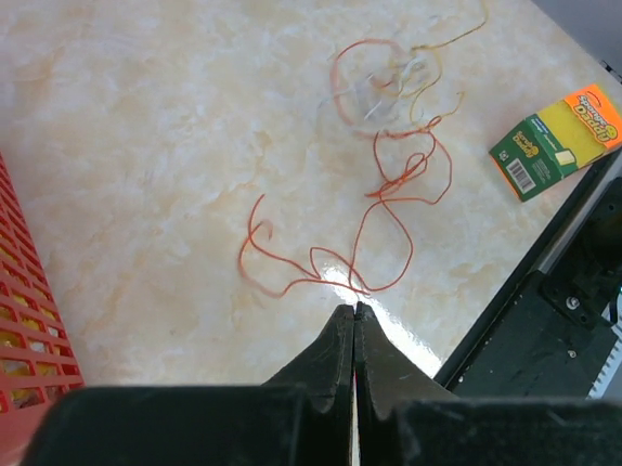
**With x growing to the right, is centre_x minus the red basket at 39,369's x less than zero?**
no

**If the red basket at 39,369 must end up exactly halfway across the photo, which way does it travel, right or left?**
right

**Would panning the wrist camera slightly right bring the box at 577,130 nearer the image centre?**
yes

